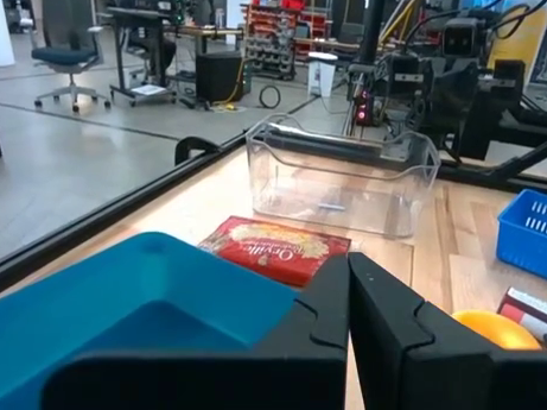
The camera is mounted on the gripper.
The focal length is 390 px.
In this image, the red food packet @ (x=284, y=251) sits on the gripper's left.
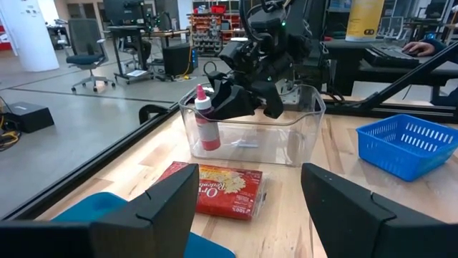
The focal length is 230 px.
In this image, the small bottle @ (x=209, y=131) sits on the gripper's left.
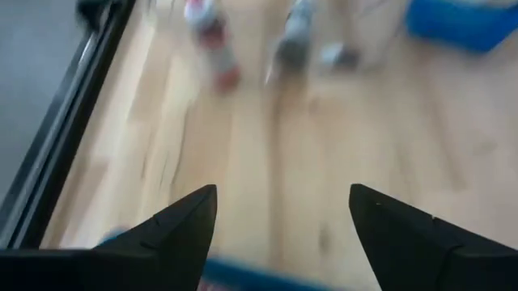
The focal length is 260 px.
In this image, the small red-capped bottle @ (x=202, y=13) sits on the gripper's left.
